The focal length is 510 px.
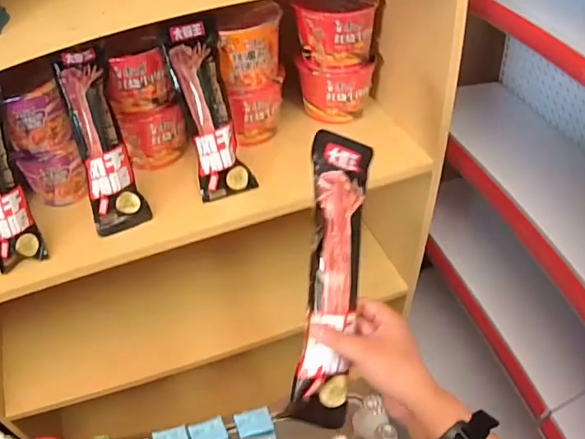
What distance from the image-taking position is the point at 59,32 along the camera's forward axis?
437 mm

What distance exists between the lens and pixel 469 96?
1.307 meters

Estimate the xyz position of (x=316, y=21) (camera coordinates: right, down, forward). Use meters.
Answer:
(0.038, -0.297, 0.722)

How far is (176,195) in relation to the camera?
0.722 meters

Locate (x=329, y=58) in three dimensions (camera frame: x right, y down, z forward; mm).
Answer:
(60, -252, 766)

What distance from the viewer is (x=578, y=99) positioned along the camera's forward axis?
999 millimetres

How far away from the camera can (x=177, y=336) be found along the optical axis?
2.997 ft

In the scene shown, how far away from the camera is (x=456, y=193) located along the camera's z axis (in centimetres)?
122.7

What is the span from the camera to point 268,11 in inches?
28.14

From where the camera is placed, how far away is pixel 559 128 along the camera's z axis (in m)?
1.070

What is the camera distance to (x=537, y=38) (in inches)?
25.94

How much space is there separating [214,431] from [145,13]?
0.535 metres

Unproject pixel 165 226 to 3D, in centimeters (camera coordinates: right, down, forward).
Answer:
(-17.9, 0.9, 70.0)
